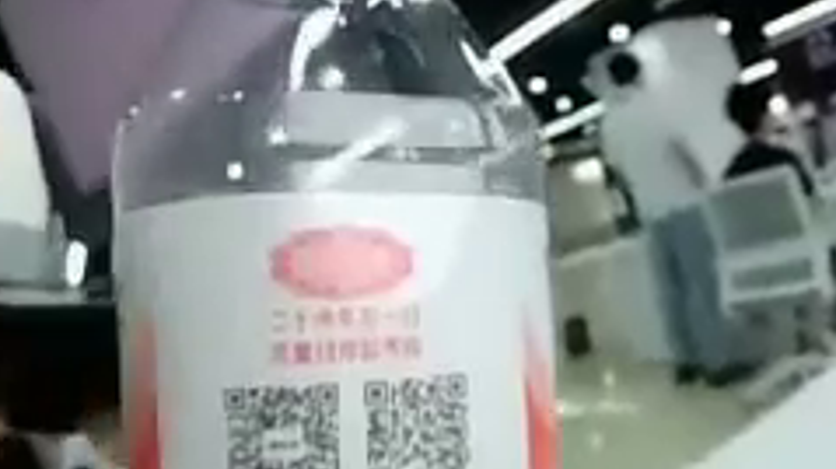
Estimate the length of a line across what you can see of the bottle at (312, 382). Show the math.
Physical size ~ 5.0 cm
Opposite edges: (127, 391), (550, 371)
Apparent size = sqrt((550 - 127)**2 + (391 - 371)**2) = 423 px
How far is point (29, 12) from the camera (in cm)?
89.3
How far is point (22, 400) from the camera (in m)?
0.171
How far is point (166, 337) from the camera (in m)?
0.081
